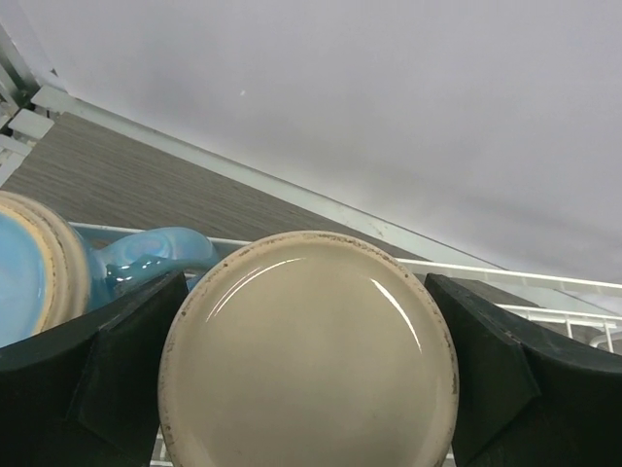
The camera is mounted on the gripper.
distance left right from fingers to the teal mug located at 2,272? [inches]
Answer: left by 3.7 in
